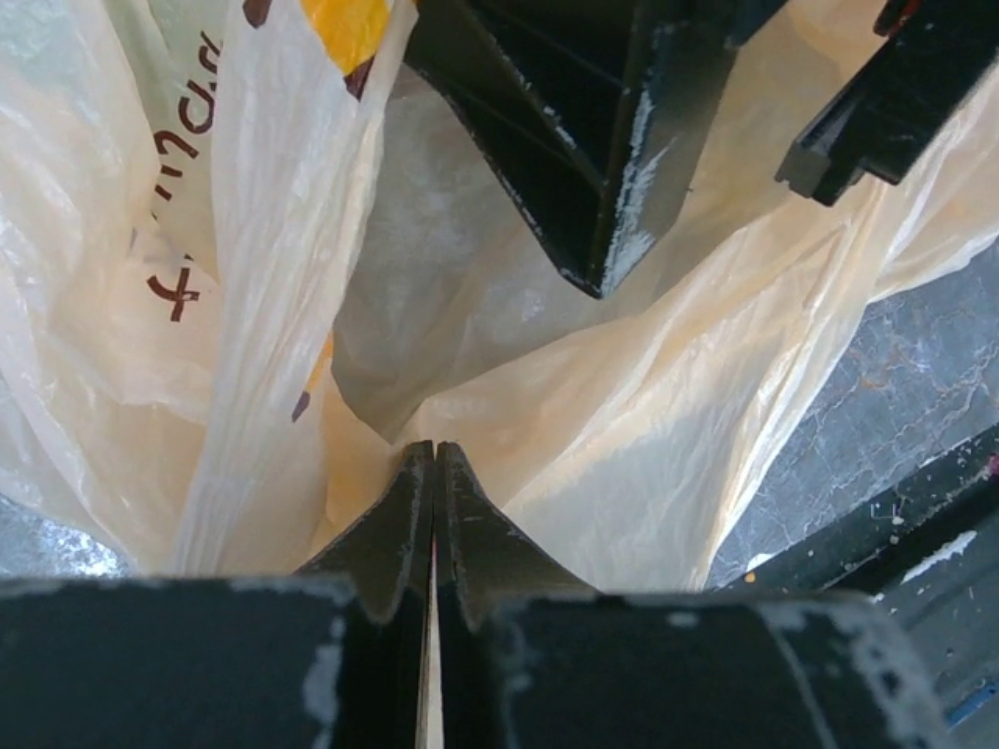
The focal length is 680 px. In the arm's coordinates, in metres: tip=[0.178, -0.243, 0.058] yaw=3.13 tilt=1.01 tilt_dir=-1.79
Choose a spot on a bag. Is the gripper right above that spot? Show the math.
Bag: at (77, 175)
Going straight down, the gripper lands at: (384, 455)
Offset right in the image ~ -0.076 m
Offset up in the image ~ 0.060 m
Image right, in the arm's axes = (cos(yaw), sin(yaw)) = (cos(3.13), sin(3.13)) = (-1.000, 0.012)
Image up, in the arm's axes = (-sin(yaw), cos(yaw)) = (-0.012, -1.000)
Move = offset right * image right + offset up * image up = -0.076 * (-1.000, 0.012) + 0.060 * (-0.012, -1.000) = (0.075, -0.061) m
New position = tip + move = (0.178, -0.243) + (0.075, -0.061) = (0.253, -0.304) m
Distance to move = sqrt(0.075**2 + (-0.061)**2) = 0.097 m
Lined up (within 0.02 m)? 0.097 >= 0.02, so no
